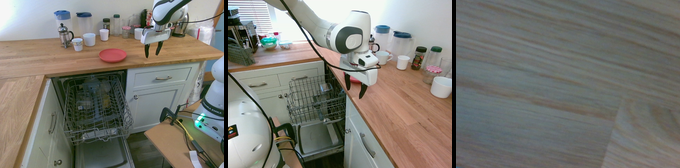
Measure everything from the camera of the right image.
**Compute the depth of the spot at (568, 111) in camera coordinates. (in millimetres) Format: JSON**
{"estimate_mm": 215}

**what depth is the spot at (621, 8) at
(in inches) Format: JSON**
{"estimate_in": 8.3}

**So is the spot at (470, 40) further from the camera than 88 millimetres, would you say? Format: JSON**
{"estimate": true}

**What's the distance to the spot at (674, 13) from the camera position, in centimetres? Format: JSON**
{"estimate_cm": 21.1}

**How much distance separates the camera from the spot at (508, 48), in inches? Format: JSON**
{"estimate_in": 8.5}

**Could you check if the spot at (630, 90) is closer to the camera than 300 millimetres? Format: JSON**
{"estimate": true}

